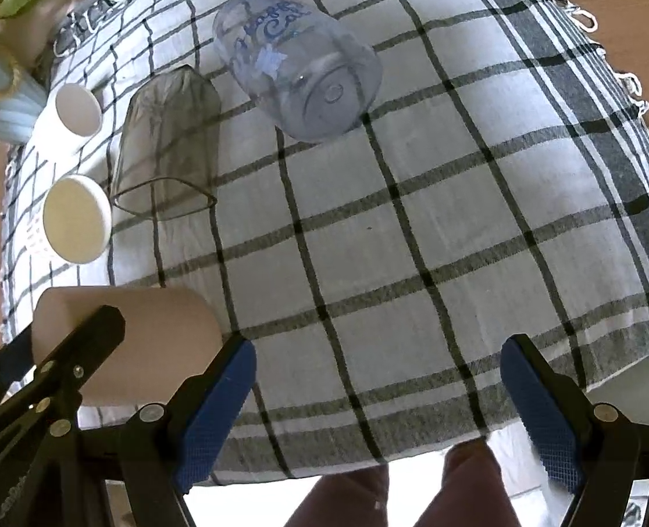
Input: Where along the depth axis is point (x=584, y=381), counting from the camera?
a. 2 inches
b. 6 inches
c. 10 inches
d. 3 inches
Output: b
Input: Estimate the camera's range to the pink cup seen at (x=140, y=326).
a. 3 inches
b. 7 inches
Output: b
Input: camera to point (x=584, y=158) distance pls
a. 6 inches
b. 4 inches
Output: a
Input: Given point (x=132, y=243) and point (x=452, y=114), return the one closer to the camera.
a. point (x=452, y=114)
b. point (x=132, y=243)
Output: a
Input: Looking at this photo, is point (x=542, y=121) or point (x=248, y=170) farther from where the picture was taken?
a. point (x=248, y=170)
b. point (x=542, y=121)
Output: a
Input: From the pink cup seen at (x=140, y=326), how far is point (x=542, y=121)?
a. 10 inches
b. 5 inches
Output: a
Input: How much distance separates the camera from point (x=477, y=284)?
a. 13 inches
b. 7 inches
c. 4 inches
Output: b
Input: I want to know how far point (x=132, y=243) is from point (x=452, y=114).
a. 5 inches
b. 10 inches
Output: b
